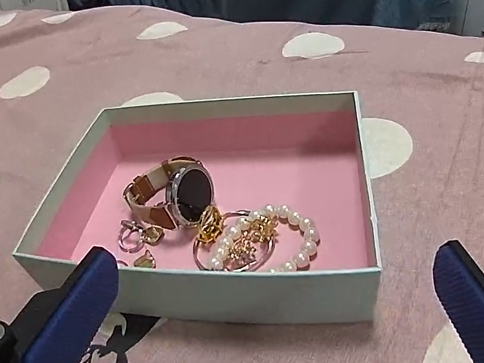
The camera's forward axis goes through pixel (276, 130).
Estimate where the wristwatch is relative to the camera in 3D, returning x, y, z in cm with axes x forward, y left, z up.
[25.1, 5.7, -3.1]
